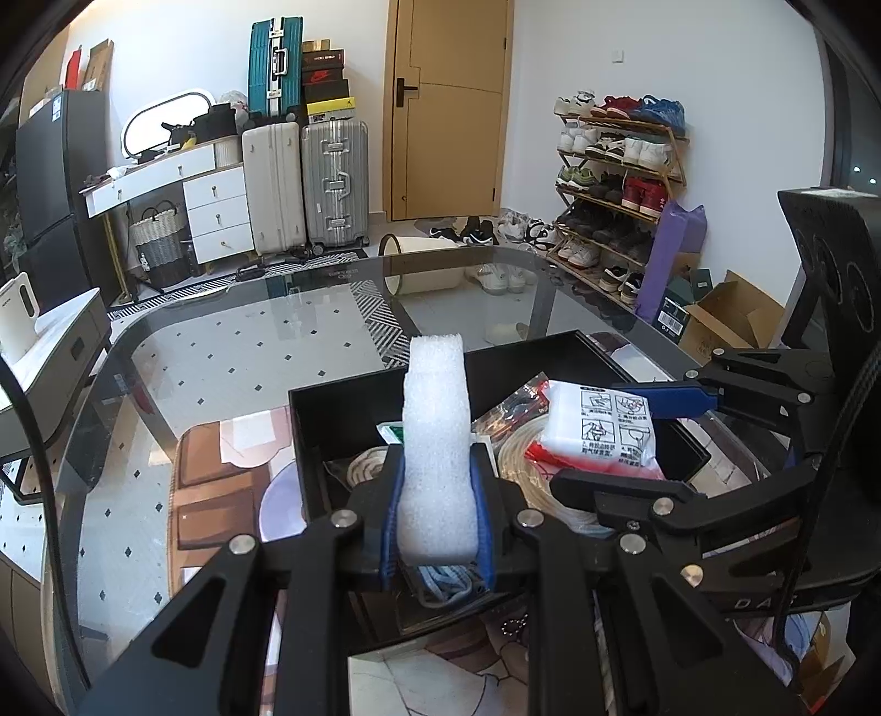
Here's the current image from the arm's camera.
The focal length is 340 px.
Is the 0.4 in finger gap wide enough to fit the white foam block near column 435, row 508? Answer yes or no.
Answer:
No
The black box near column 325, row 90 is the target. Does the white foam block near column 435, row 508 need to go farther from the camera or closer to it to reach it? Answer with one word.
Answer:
Farther
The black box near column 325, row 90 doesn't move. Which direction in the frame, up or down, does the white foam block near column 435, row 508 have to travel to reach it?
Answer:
Up
